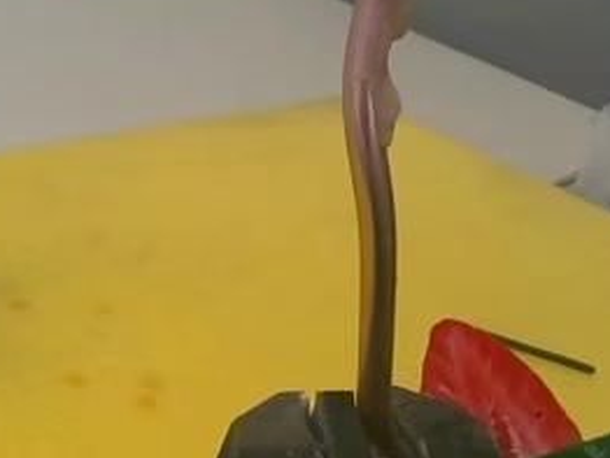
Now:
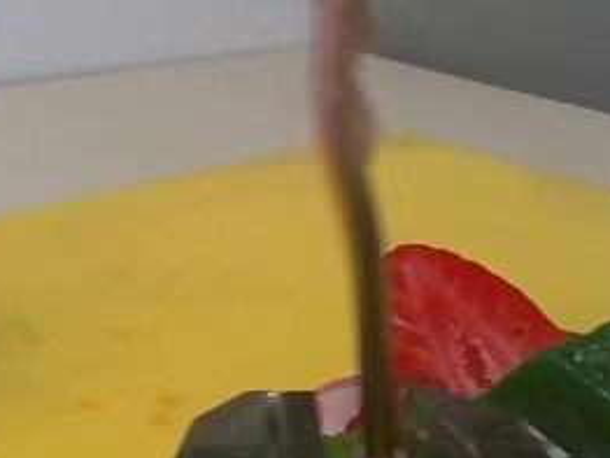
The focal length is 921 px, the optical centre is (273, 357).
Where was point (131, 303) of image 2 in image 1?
[111, 270]
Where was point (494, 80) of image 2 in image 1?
[449, 38]
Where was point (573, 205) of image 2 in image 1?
[522, 201]
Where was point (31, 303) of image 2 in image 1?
[13, 261]
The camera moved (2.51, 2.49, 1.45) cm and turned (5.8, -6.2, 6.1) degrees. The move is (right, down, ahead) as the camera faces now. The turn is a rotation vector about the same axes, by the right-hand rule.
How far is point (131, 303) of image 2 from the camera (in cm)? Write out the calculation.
In image 1: (111, 270)
Lens distortion: small
Without the rotation = (111, 270) rotated by (-5.8, 6.2, -6.1) degrees = (209, 376)
Shift in x = 209 - 131 = 78 px
Pixels from centre = 209 - 273 = -64 px
Depth = (focal length * move right - pixels from centre * move ahead) / shift = (921 * 2.51 - (-64) * 1.45) / 78 = (2311.71 - (-92.8)) / 78 = 2404.51 / 78 = 30.8 cm
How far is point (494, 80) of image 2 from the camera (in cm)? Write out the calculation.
In image 1: (449, 38)
Lens distortion: small
Without the rotation = (449, 38) rotated by (-5.8, 6.2, -6.1) degrees = (517, 111)
Shift in y = 111 - 80 = 31 px
Pixels from centre = 111 - 357 = -246 px
Depth = (focal length * move down - pixels from centre * move ahead) / shift = (921 * 2.49 - (-246) * 1.45) / 31 = (2293.29 - (-356.7)) / 31 = 2649.99 / 31 = 85.5 cm
